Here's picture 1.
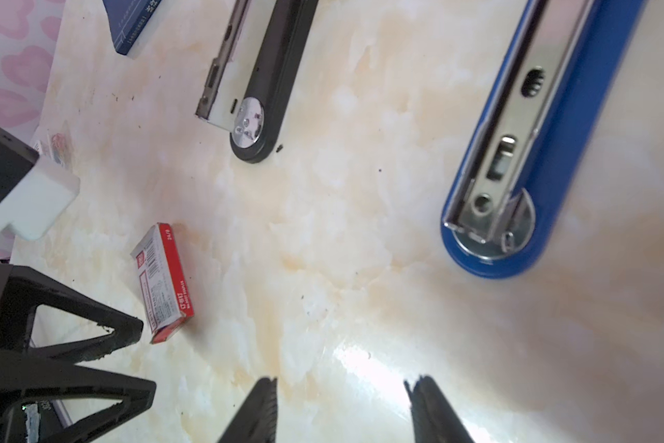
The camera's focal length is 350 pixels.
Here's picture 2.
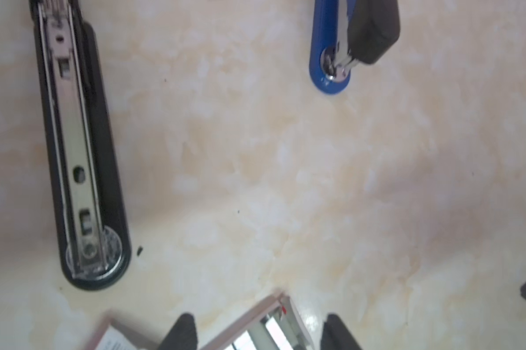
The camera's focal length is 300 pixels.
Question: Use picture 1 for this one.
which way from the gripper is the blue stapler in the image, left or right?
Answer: Right

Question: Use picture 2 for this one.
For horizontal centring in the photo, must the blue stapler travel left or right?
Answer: Left

